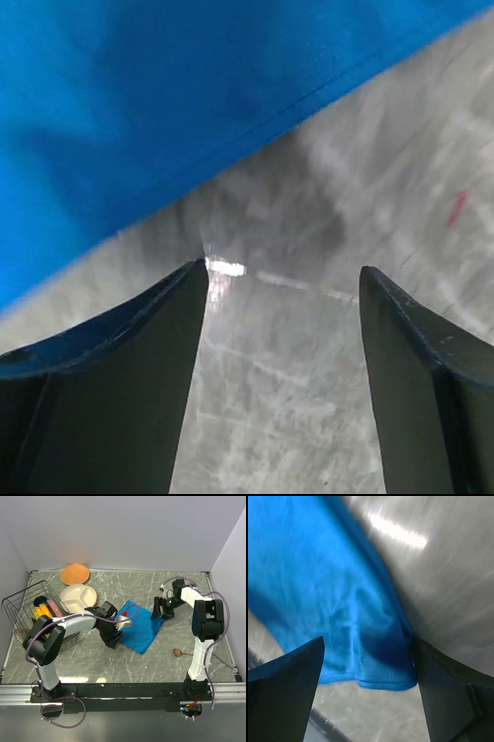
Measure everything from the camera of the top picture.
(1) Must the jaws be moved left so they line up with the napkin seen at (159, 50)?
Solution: Yes.
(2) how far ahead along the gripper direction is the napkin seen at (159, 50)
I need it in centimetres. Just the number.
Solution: 2.8
